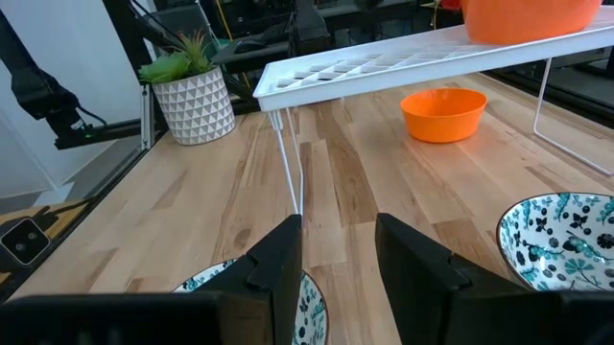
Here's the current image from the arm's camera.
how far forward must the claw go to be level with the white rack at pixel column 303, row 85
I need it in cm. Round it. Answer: 19 cm.
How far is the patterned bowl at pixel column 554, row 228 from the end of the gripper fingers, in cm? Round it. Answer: 21 cm.
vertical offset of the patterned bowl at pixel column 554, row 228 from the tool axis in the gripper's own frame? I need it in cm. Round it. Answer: Down by 7 cm.
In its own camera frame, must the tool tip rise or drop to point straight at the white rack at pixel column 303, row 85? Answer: Up.
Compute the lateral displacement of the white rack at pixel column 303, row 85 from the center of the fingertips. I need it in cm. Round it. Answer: Left by 2 cm.
